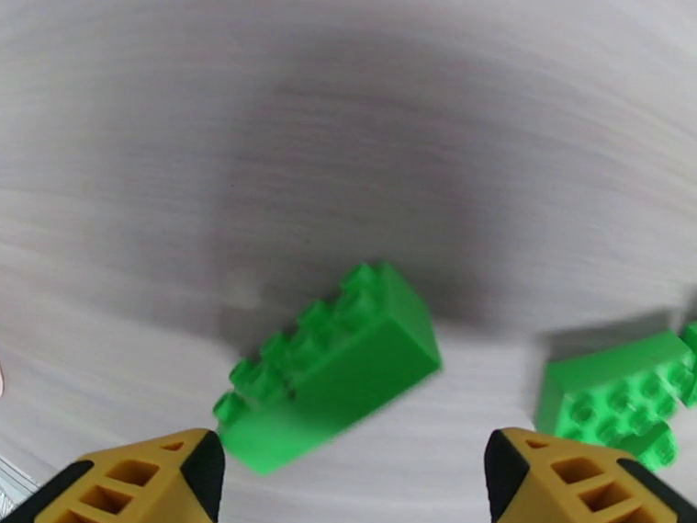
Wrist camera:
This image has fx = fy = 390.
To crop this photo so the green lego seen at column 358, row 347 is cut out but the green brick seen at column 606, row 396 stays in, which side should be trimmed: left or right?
left
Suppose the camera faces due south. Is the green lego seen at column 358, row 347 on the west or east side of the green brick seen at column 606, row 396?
east
